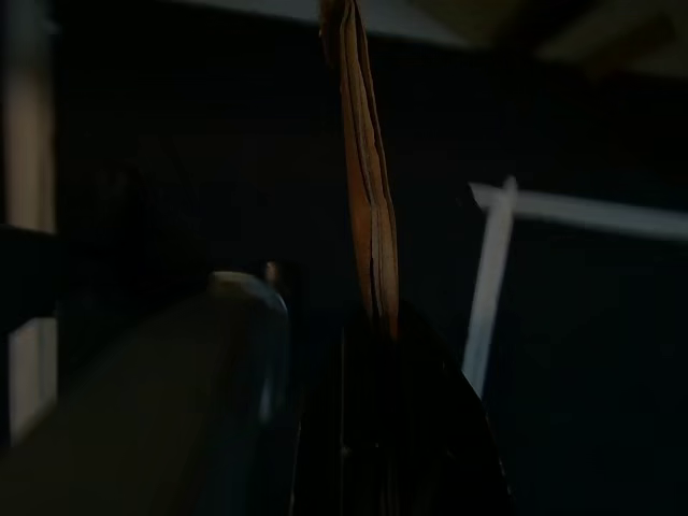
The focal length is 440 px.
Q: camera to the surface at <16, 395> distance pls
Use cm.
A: 64.8 cm
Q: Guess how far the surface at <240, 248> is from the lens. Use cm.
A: 62.2 cm
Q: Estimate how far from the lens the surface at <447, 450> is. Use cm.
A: 6.5 cm
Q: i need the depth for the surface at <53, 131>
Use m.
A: 0.603 m
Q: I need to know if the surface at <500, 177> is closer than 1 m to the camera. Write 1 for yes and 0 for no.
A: 1
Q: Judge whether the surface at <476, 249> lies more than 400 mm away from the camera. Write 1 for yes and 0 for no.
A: 1
